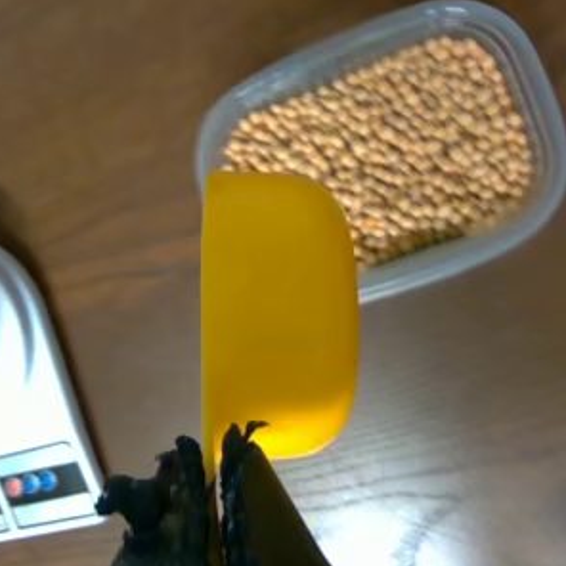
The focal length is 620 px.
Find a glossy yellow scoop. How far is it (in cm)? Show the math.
Position in the image: (280, 274)
Opposite edges: (201, 315), (356, 315)
Span in the image = 356 - 201 = 155 px
True span ≈ 2.8 cm
Depth = focal length · true span / span in the image = 620 · 2.8 / 155 = 11.2 cm
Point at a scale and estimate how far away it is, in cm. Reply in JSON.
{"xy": [2, 484], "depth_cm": 42.9}
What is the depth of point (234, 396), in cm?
10.4
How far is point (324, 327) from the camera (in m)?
0.108
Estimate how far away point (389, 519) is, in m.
0.369
